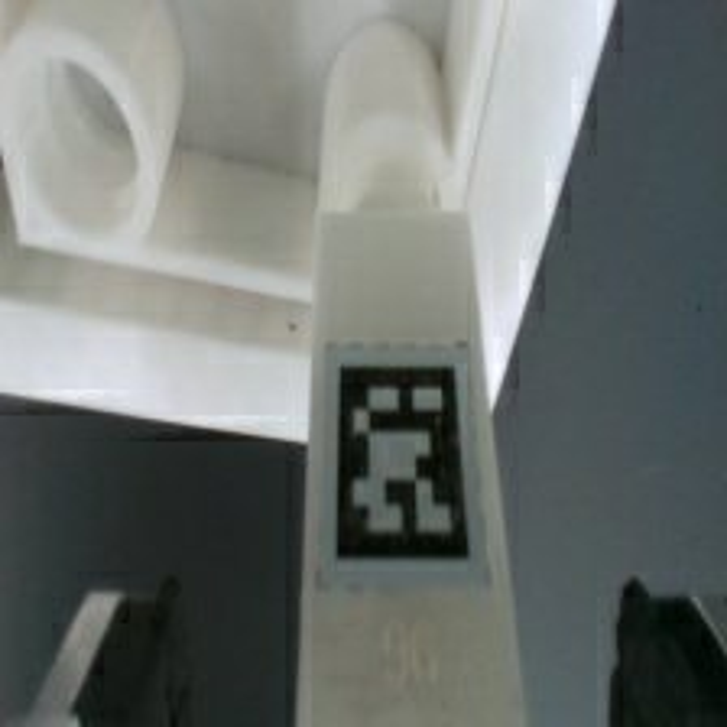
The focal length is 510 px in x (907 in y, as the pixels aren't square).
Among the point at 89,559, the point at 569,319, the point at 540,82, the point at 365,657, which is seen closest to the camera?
the point at 365,657

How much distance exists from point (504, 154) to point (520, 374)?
0.076 m

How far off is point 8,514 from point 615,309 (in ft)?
0.751

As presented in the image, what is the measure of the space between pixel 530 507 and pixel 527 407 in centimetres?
3.3

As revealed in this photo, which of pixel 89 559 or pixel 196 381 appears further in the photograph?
pixel 89 559

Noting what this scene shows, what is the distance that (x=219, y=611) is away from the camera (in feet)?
0.753

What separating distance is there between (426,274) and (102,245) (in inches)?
2.80

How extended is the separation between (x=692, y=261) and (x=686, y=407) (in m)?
0.039

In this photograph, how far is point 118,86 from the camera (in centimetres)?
9.7

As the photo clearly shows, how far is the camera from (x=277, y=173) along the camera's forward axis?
133mm

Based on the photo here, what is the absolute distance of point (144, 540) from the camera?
0.209 meters

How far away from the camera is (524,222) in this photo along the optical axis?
0.118m

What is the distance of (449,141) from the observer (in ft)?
0.364

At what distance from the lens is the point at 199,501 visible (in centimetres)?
20.0

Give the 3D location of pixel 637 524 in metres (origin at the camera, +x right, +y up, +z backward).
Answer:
(0.111, -0.038, -0.212)

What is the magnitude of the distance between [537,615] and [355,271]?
183 mm

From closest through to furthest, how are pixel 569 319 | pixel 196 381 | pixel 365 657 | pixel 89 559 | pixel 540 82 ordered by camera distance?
1. pixel 365 657
2. pixel 540 82
3. pixel 196 381
4. pixel 569 319
5. pixel 89 559

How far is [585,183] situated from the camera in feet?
0.488

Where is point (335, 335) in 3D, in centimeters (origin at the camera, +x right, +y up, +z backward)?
(-0.5, 0.2, -8.4)

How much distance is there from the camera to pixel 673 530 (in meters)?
0.213

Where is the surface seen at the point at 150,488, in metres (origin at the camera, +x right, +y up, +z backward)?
(-0.083, -0.028, -0.196)

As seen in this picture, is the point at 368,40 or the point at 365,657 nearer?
the point at 365,657

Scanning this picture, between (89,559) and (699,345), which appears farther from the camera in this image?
(89,559)
